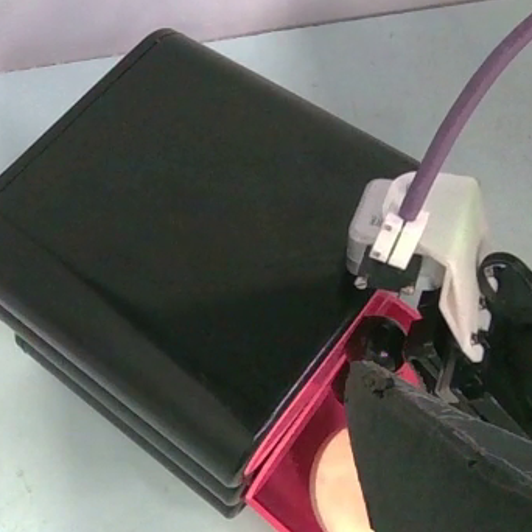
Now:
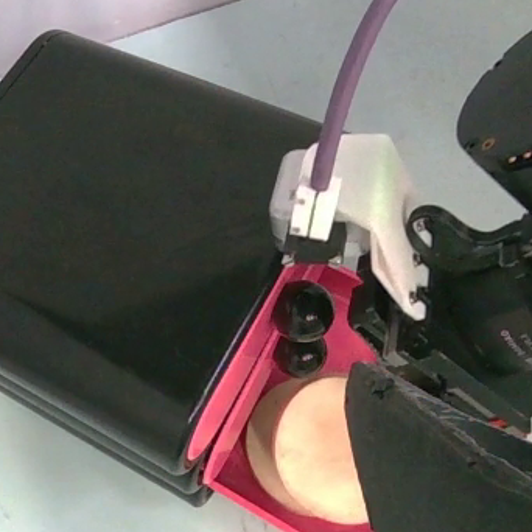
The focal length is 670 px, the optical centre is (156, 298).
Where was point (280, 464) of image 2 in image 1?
[317, 491]
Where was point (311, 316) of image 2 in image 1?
[385, 353]
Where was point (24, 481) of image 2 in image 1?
[52, 459]
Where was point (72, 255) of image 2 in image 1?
[153, 253]
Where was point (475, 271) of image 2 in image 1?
moved
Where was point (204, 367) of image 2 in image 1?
[268, 387]
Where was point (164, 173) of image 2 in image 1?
[255, 188]
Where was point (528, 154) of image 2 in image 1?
moved
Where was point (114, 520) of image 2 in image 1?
[134, 513]
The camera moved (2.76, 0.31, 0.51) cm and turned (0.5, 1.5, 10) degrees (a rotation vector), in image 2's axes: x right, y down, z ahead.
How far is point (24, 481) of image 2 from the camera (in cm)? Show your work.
Same point in image 1: (52, 459)
Lens distortion: small
Without the rotation = (52, 459) rotated by (-0.5, -1.5, -10) degrees = (64, 483)
Shift in x = 64 - 24 = 40 px
Pixels from centre = 64 - 156 = -92 px
Depth = (focal length * move right - pixels from centre * move ahead) / shift = (670 * 2.76 - (-92) * 0.51) / 40 = (1849.2 - (-46.92)) / 40 = 1896.12 / 40 = 47.4 cm
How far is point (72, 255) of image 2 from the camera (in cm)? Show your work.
Same point in image 1: (153, 253)
Lens distortion: small
Without the rotation = (153, 253) rotated by (-0.5, -1.5, -10) degrees = (128, 262)
Shift in x = 128 - 72 = 56 px
Pixels from centre = 128 - 156 = -28 px
Depth = (focal length * move right - pixels from centre * move ahead) / shift = (670 * 2.76 - (-28) * 0.51) / 56 = (1849.2 - (-14.28)) / 56 = 1863.48 / 56 = 33.3 cm
